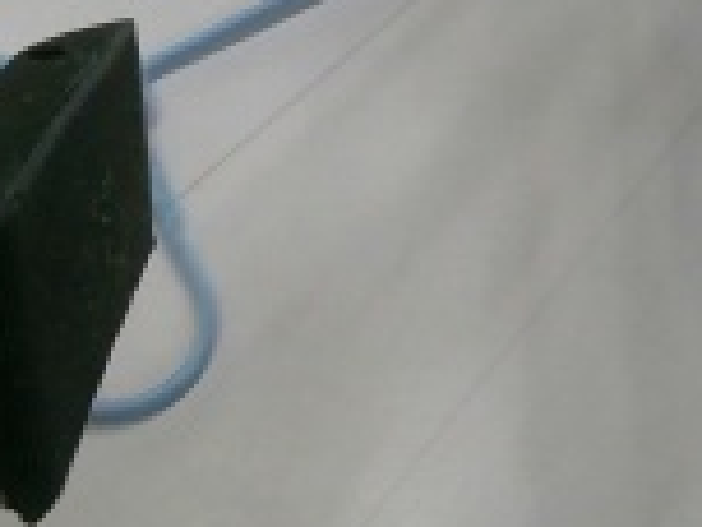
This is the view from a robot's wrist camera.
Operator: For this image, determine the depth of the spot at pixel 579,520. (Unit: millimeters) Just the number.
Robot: 234
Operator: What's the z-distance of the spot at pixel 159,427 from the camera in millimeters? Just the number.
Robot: 236
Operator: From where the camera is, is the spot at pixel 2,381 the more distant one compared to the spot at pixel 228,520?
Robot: Nope.
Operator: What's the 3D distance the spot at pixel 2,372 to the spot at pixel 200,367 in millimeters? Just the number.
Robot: 164
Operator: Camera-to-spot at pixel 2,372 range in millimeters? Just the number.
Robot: 81
